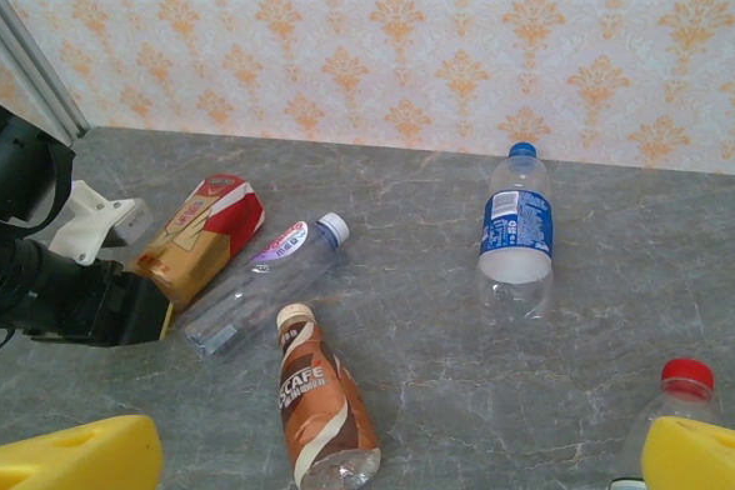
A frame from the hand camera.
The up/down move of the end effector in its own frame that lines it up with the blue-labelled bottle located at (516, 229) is 3.7 inches down.
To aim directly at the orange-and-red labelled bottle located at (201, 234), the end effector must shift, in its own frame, down.
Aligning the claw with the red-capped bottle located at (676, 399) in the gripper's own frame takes 7.5 inches to the right and 6.4 inches down.
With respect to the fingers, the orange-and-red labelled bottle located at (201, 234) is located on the left.
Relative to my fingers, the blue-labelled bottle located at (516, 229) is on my right.
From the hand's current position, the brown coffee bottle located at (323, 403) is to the left.
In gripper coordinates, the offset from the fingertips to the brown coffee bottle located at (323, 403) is 2.1 inches to the left, 6.4 inches down and 7.3 inches forward.
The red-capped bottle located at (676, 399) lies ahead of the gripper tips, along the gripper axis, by 7.4 inches.
